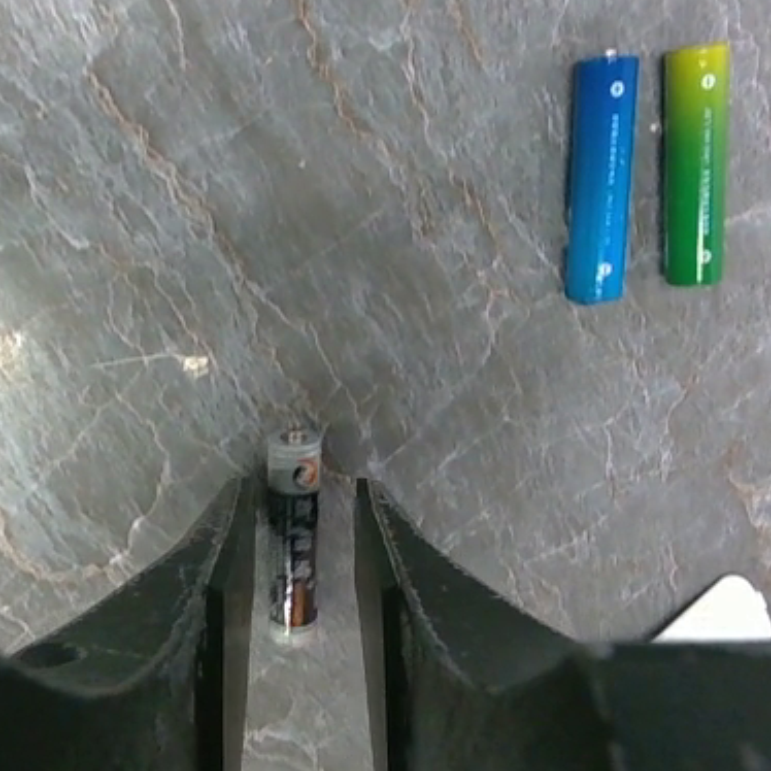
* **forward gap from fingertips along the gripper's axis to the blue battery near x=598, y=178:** 38 millimetres.
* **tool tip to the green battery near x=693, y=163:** 93 millimetres.
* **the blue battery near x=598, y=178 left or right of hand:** Right.
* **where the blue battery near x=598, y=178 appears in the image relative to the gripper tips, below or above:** Above.
